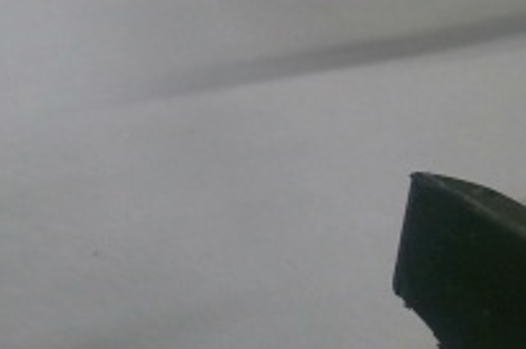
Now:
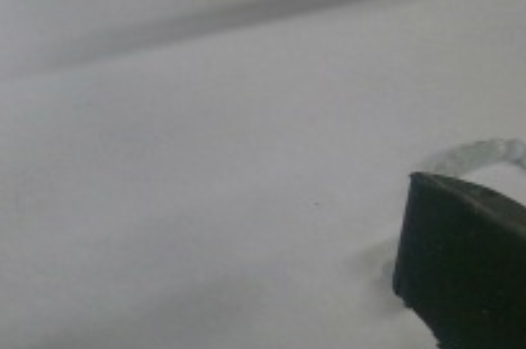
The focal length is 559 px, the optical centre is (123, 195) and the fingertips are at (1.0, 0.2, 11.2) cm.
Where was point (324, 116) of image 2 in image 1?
[412, 155]
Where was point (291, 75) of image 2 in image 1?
[381, 115]
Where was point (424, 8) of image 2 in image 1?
[514, 59]
